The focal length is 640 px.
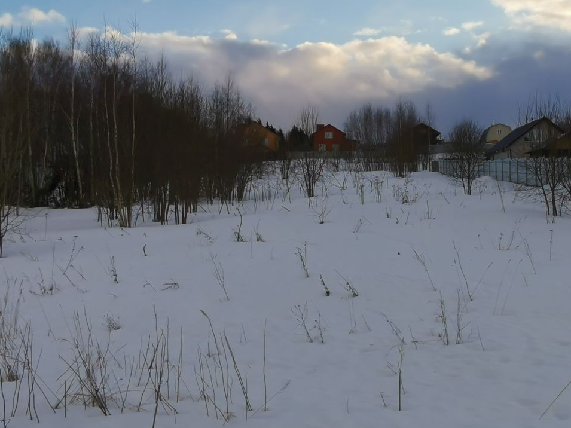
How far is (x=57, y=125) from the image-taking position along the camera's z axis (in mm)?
27358

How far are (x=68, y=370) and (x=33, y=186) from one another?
22302 millimetres

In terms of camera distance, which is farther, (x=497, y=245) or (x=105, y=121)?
(x=105, y=121)

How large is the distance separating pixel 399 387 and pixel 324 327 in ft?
7.83

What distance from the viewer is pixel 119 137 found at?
62.2 ft

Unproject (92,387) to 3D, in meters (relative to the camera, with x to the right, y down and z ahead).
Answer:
(-1.41, 1.27, 5.23)

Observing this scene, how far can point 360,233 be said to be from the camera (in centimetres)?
1367

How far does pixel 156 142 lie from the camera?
741 inches

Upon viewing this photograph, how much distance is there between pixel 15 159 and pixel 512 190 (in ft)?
59.1

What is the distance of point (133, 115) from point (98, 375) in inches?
526

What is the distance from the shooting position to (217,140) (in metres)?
21.6

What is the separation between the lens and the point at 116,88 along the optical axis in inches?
858

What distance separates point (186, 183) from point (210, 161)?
2.20m

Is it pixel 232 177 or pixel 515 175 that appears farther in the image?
pixel 515 175

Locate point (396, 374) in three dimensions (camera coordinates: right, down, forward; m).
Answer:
(0.96, 1.37, 5.66)

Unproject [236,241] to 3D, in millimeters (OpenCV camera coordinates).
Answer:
(-934, 520, 13173)

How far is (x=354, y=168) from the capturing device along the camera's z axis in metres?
41.5

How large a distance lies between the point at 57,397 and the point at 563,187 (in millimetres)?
13598

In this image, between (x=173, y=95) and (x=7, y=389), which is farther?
(x=173, y=95)

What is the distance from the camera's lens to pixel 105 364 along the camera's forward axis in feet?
19.3

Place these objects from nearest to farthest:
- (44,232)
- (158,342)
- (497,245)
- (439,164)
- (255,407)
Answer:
1. (255,407)
2. (158,342)
3. (497,245)
4. (44,232)
5. (439,164)

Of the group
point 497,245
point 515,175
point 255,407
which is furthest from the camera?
point 515,175

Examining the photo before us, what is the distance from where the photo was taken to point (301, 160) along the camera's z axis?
89.9 ft
